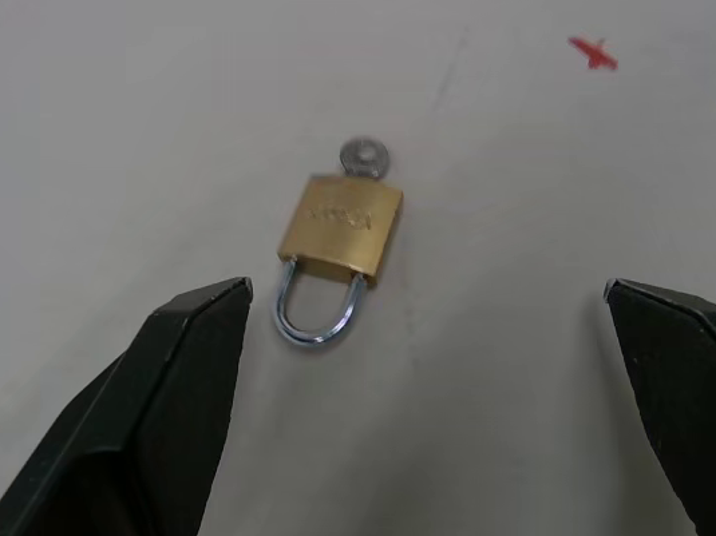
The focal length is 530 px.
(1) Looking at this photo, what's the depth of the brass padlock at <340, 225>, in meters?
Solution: Looks like 0.118 m.
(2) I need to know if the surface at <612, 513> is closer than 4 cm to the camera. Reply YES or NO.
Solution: NO
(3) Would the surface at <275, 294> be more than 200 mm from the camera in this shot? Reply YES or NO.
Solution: NO
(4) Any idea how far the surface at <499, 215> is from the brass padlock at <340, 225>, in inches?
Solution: I'd say 1.4 in.
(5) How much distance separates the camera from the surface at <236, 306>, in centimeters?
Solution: Approximately 9.7 cm.
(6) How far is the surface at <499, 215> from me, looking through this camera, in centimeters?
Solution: Around 11.9 cm.
